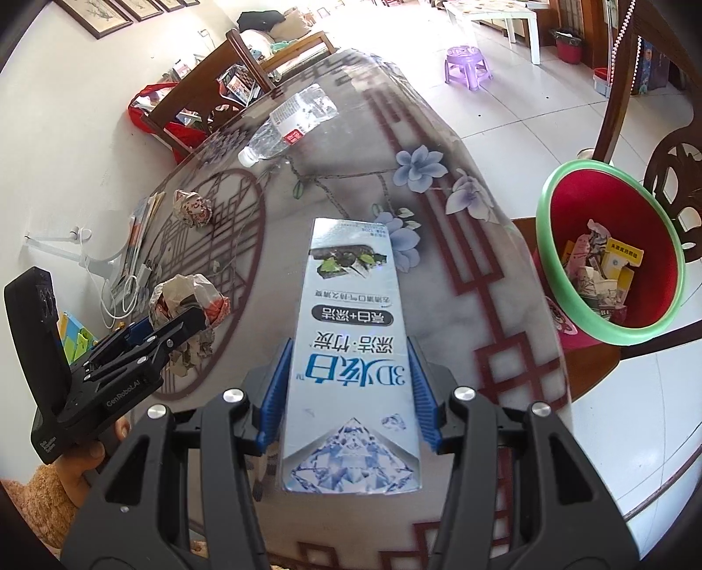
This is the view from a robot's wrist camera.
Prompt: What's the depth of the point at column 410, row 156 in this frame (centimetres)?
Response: 26.5 centimetres

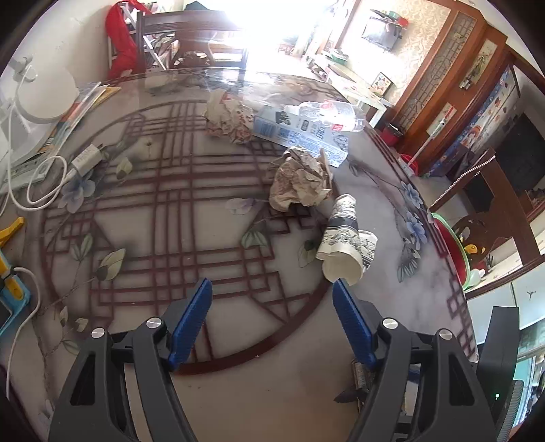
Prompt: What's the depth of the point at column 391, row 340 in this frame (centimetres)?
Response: 6.1 centimetres

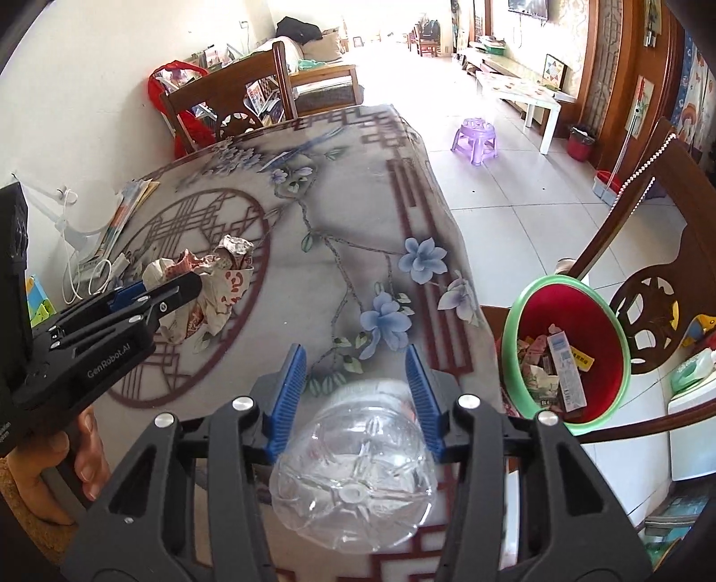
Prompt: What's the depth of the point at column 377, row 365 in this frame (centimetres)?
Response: 25.9 centimetres

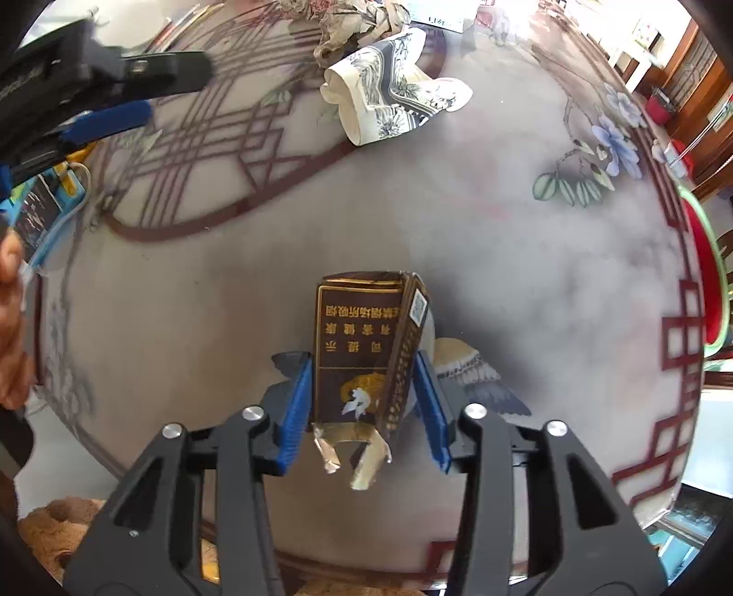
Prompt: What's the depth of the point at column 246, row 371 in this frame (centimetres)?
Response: 13.7 centimetres

